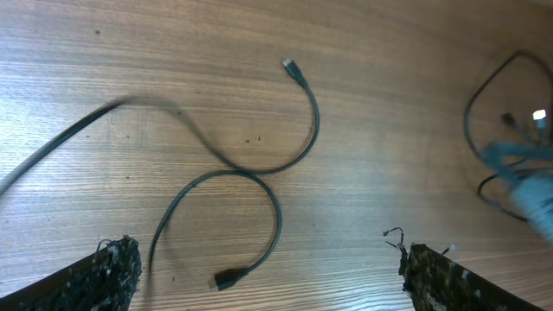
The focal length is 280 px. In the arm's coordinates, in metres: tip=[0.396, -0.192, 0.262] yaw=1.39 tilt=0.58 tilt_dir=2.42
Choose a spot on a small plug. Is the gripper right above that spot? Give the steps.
Small plug: pixel (225, 277)
Spot straight below the gripper: (205, 189)
Error right in the image ~ 0.027 m
Error up in the image ~ -0.116 m
Image right, in the arm's axes = (cos(yaw), sin(yaw)) = (cos(1.39), sin(1.39)) = (0.180, 0.984)
Image up, in the arm's axes = (-sin(yaw), cos(yaw)) = (-0.984, 0.180)
Move = error right * image right + error up * image up = 0.027 * (0.180, 0.984) + (-0.116) * (-0.984, 0.180) = (0.119, 0.006) m
Goal = tip + move = (0.396, -0.192) + (0.119, 0.006) = (0.515, -0.186) m
Distance to move = sqrt(0.119**2 + 0.006**2) = 0.119 m
Lined up (within 0.02 m)? 0.119 >= 0.02, so no
